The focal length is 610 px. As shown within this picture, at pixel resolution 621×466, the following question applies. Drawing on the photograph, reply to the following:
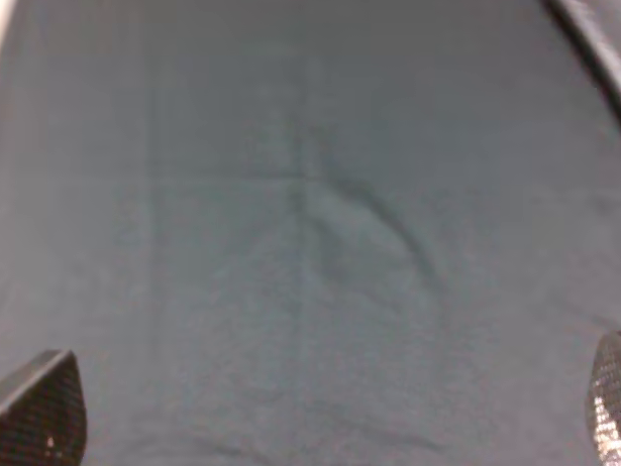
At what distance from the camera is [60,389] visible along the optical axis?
109mm

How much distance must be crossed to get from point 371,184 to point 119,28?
0.21 meters

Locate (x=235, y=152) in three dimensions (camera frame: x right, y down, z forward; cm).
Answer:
(-4.8, -5.2, 39.4)

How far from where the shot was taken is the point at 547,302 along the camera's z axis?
35.4 cm

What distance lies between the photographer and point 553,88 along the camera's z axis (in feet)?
1.39

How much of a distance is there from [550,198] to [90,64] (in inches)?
12.47

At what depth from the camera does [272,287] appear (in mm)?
353

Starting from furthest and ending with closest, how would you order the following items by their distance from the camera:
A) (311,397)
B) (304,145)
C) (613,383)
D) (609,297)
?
(304,145)
(609,297)
(311,397)
(613,383)

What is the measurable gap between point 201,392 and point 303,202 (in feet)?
0.42

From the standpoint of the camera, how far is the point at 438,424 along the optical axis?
0.32 metres

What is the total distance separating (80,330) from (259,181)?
0.445ft

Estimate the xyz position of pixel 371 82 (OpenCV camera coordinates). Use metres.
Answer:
(0.042, -0.104, 0.422)

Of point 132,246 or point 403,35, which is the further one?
point 403,35

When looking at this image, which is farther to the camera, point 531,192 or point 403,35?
point 403,35

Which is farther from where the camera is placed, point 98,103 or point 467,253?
point 98,103

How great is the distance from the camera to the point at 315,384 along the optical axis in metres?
0.33

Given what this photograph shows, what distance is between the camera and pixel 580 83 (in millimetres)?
427

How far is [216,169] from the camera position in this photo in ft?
1.27

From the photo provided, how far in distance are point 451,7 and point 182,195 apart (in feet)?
0.80

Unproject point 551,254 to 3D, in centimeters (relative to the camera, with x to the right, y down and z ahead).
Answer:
(14.4, 1.3, 36.7)

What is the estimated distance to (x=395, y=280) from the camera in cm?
35.7

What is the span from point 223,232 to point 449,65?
0.20m

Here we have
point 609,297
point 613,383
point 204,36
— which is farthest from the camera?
point 204,36
